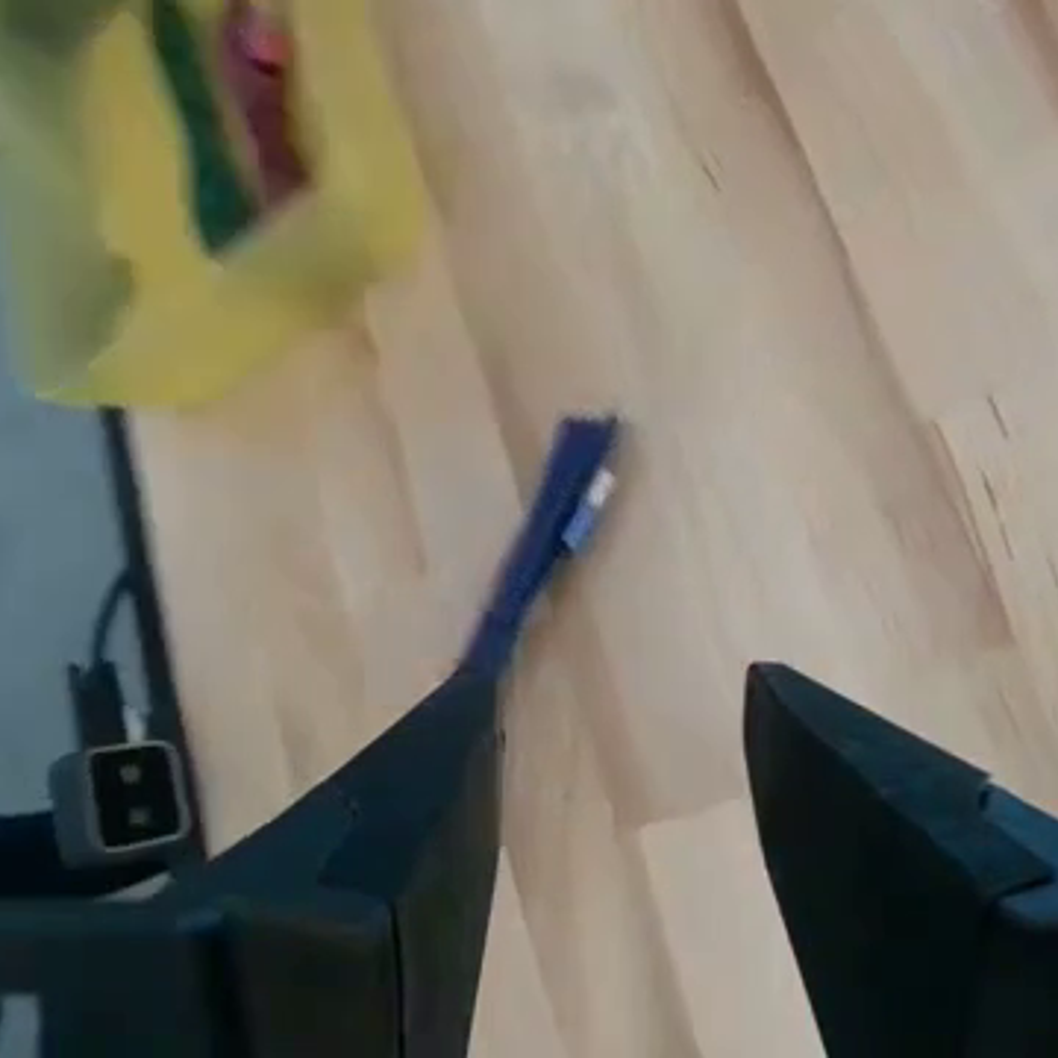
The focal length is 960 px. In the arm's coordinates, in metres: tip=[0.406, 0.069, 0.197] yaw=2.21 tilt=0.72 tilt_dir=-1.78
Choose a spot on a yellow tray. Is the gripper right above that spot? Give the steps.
Yellow tray: at (151, 321)
Spot straight below the gripper: (927, 694)
Gap right in the picture ≈ -0.272 m
Gap up in the picture ≈ 0.146 m
Picture right, in the arm's axes = (cos(yaw), sin(yaw)) = (cos(2.21), sin(2.21)) = (-0.597, 0.803)
Picture up, in the arm's axes = (-sin(yaw), cos(yaw)) = (-0.803, -0.597)
Move = gap right * picture right + gap up * picture up = -0.272 * (-0.597, 0.803) + 0.146 * (-0.803, -0.597) = (0.045, -0.306) m
Goal = tip + move = (0.406, 0.069) + (0.045, -0.306) = (0.451, -0.237) m
Distance to move = sqrt(0.045^2 + (-0.306)^2) = 0.309 m
Lined up (within 0.02 m)? 0.309 >= 0.02, so no
